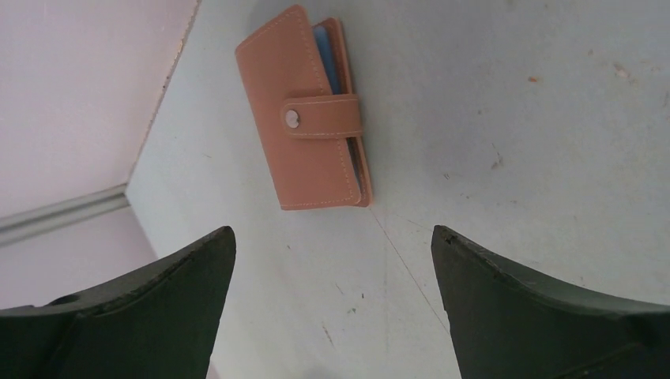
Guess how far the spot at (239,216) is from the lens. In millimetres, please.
Roughly 304 mm from the viewpoint.
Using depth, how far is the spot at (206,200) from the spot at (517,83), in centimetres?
Roughly 29.1 cm in a straight line.
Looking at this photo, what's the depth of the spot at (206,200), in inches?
About 13.2 in from the camera.
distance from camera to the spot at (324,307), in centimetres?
26.3 cm, roughly.
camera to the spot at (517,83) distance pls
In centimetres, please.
That's 12.8 cm.
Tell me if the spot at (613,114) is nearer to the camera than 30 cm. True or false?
True.
